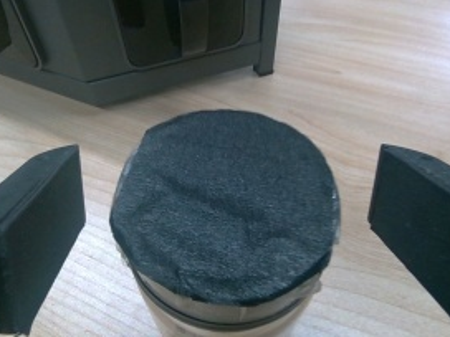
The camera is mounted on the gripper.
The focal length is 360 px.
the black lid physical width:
3 in.
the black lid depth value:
4 in.
